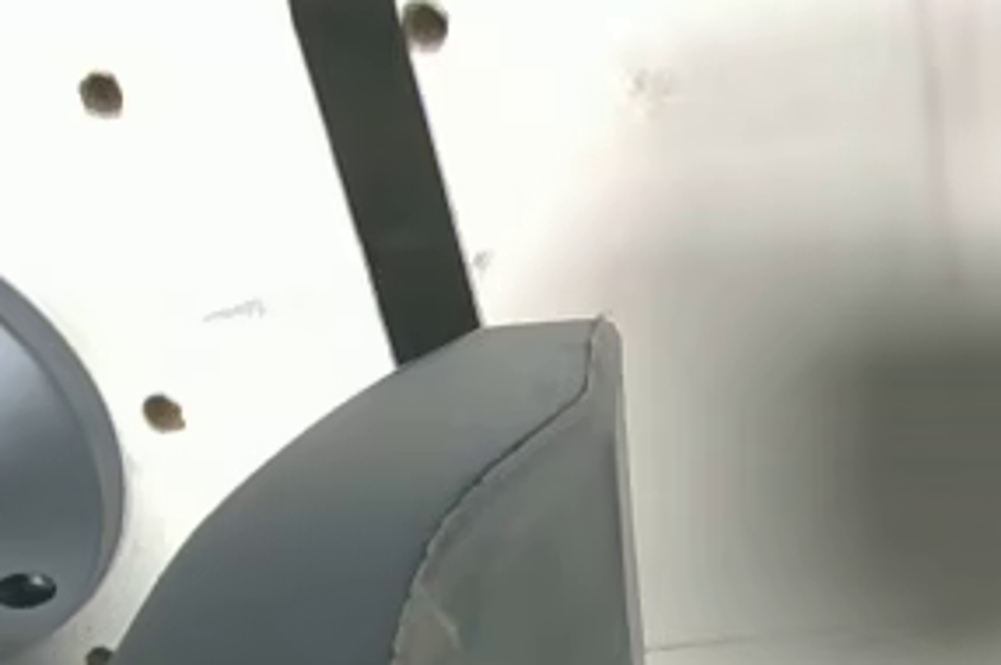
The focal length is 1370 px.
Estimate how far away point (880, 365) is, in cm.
27.0
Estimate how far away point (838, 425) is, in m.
0.277
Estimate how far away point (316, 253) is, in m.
0.269
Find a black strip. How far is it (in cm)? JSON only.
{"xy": [344, 22], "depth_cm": 24.8}
